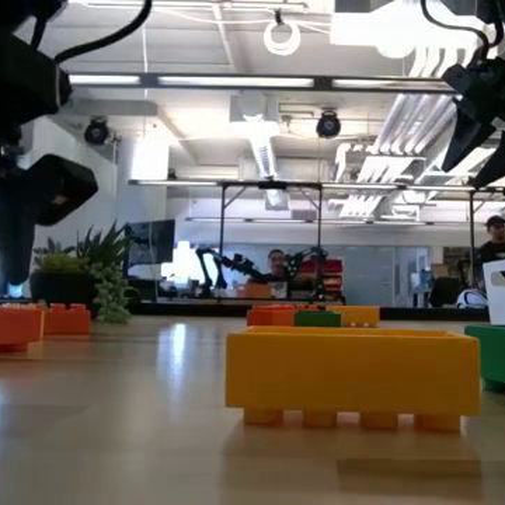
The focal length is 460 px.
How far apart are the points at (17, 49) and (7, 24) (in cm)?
6.2
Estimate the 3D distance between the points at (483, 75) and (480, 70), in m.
0.007
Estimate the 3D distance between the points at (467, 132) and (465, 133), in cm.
0.4
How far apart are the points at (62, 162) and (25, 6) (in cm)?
10.0
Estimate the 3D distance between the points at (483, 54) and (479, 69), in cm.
1.6
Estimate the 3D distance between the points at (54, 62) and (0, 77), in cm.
4.3
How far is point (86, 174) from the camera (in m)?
0.35
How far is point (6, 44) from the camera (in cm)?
25.5
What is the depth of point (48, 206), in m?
0.37
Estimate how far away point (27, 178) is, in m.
0.30
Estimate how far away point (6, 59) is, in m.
0.25
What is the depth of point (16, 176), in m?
0.31
